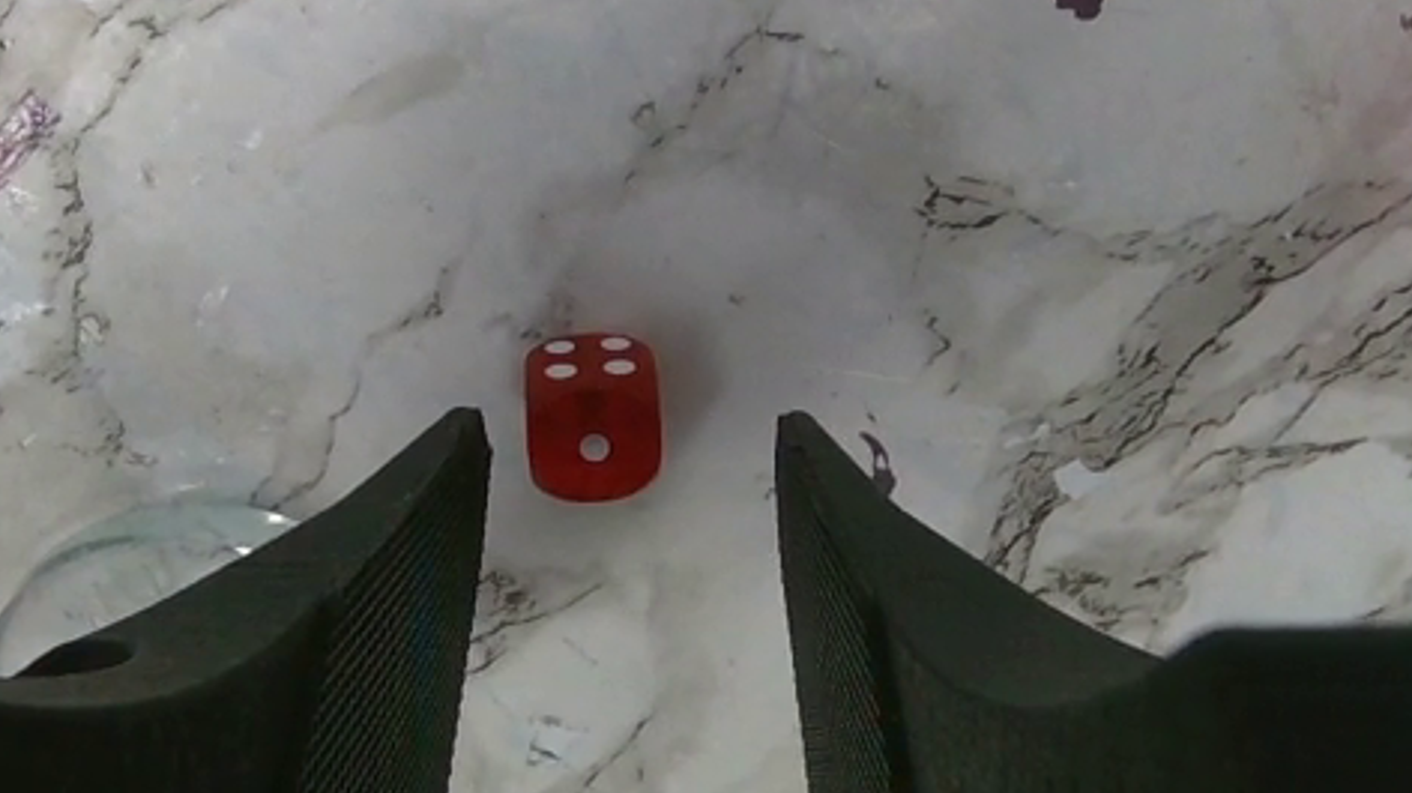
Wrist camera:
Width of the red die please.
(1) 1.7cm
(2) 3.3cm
1
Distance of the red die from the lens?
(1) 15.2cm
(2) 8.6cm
1
